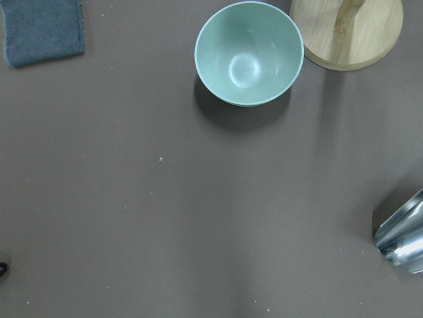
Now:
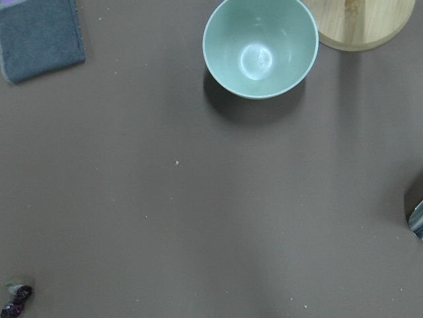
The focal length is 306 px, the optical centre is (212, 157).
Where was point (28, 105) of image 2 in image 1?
[24, 90]
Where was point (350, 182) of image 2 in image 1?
[323, 194]
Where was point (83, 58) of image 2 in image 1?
[83, 50]
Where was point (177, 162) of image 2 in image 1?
[161, 158]
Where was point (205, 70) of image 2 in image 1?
[196, 74]
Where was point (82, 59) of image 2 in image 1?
[81, 51]
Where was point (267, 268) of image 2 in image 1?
[235, 269]
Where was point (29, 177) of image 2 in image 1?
[18, 159]
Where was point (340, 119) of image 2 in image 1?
[320, 134]
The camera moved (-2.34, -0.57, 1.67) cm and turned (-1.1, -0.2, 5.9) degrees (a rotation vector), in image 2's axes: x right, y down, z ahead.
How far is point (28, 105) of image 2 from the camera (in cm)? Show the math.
Same point in image 1: (24, 90)
Lens distortion: small
Without the rotation = (24, 90) rotated by (1.1, 0.2, -5.9) degrees = (19, 104)
Parallax in x = 19 - 28 = -9 px, too small to triangulate
Estimated depth ≈ 44.6 cm
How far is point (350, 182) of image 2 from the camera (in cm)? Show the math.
Same point in image 1: (323, 194)
Lens distortion: small
Without the rotation = (323, 194) rotated by (1.1, 0.2, -5.9) degrees = (327, 176)
Parallax in x = 327 - 350 = -23 px
Pixels from centre = 327 - 212 = 115 px
Depth = (focal length × move right - pixels from centre × move ahead) / parallax = (306 × (-2.34) - 115 × 1.67) / (-23) = (-716.04 - 192.05) / (-23) = -908.09 / (-23) = 39.5 cm
